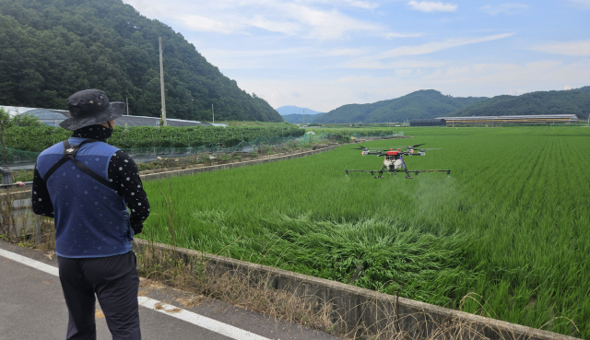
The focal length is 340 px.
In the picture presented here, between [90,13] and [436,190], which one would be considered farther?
[90,13]

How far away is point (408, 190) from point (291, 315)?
16.8 feet

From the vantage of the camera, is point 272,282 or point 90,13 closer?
point 272,282

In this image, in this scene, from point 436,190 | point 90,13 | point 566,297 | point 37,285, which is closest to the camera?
point 566,297

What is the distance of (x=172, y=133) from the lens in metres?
16.4

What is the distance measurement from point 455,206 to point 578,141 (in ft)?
102

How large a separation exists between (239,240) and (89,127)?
2336 mm

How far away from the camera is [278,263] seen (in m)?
3.31

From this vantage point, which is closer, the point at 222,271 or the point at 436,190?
the point at 222,271

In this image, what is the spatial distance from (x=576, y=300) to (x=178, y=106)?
51158mm

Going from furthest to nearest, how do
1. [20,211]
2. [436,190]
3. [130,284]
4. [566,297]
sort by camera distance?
1. [436,190]
2. [20,211]
3. [566,297]
4. [130,284]

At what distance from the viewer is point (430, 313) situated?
2.23 meters

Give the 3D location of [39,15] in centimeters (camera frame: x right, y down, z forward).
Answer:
(-2879, -1743, 3838)

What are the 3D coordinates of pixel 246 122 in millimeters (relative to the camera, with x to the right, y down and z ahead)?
(-8202, -8124, 57781)

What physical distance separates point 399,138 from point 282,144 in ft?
82.5

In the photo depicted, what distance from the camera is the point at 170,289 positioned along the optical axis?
3.07m

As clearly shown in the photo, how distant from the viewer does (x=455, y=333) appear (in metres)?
2.07

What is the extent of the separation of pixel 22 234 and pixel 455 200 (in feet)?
21.4

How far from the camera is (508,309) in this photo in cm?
236

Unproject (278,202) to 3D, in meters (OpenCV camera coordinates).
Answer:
(-0.26, 0.53, 5.57)

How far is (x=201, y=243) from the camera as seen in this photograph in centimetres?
371

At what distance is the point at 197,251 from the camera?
3320 millimetres

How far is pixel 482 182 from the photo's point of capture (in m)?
7.90
